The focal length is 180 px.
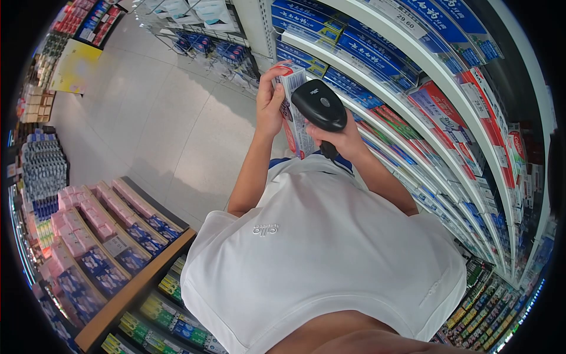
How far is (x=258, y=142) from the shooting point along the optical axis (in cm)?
35.7

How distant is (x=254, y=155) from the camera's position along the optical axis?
1.231ft

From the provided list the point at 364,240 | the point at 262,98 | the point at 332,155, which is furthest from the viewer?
the point at 332,155

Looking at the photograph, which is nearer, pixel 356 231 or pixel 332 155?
pixel 356 231

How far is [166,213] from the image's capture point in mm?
1440

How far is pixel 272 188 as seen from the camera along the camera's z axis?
415mm

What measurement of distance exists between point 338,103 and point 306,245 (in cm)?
20.9

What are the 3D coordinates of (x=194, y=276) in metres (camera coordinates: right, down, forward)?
(-0.115, 0.129, 0.184)

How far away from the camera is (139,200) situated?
1312mm

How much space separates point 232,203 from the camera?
1.399 ft

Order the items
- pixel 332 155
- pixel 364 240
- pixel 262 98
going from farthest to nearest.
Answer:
pixel 332 155 > pixel 262 98 > pixel 364 240

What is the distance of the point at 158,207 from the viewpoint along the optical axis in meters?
1.426

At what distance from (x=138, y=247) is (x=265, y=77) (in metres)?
1.334

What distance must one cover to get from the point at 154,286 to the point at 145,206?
82.1 cm

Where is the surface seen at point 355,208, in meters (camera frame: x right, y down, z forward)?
(0.112, 0.054, 0.271)

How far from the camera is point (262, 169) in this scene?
0.407m

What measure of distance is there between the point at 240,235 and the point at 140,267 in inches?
44.12

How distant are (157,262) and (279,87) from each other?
1.207 m

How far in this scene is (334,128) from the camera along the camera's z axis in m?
0.265

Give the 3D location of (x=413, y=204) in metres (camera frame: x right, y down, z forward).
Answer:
(0.304, 0.070, 0.348)

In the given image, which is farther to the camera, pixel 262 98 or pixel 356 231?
pixel 262 98

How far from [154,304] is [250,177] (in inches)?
41.78
